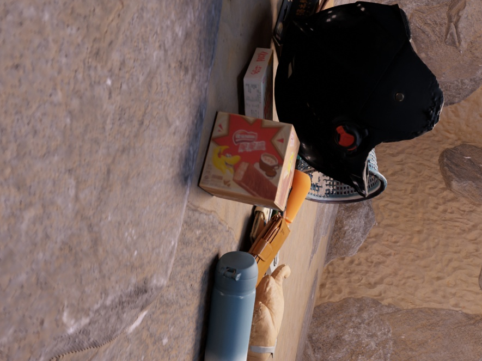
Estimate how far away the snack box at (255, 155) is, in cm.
60.4
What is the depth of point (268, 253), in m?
0.854
